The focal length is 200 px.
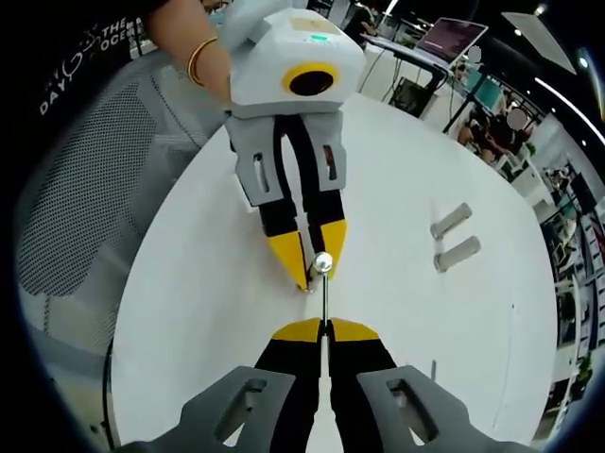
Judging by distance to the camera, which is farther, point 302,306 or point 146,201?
point 146,201

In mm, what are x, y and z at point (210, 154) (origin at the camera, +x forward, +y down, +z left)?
(228, -102, 140)

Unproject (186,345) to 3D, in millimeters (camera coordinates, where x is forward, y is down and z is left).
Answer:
(126, 101, 112)

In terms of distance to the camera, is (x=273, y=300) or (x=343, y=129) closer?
(x=273, y=300)

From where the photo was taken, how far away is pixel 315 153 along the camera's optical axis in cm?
12.4

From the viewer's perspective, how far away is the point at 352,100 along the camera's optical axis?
1.275 feet

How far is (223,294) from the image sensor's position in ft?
0.517

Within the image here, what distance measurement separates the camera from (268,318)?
157 mm

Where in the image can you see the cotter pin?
[323,297]

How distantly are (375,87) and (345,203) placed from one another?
1916 mm

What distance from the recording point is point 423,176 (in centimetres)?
30.3

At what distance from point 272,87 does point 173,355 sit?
0.684ft

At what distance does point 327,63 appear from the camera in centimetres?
6.1

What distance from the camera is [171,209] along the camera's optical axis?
7.14 inches

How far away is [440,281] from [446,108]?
2.043m

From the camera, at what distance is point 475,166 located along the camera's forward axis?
0.413 metres

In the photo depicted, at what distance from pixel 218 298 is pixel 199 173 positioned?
154 millimetres

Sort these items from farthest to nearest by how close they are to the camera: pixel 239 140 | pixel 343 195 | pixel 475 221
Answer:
1. pixel 475 221
2. pixel 343 195
3. pixel 239 140
